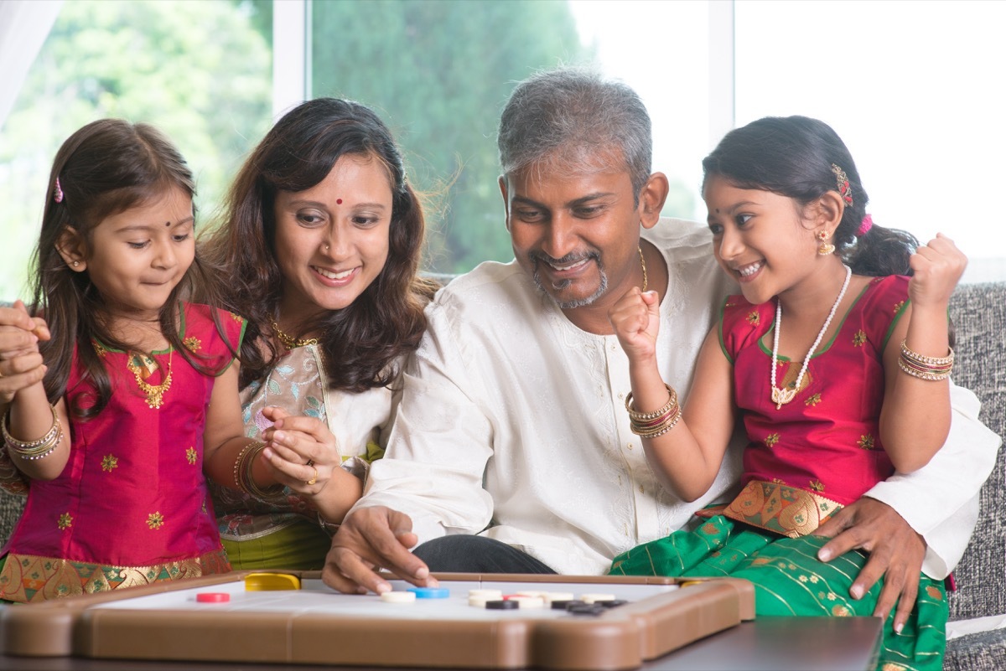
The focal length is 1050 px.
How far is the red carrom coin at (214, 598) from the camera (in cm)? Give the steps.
Edge pixels: (195, 598), (230, 598)
True size ≈ 3.8 cm
Size in the image = 230 - 195 = 35 px
Depth = focal length · true size / size in the image = 1050 · 3.8 / 35 = 114.0 cm
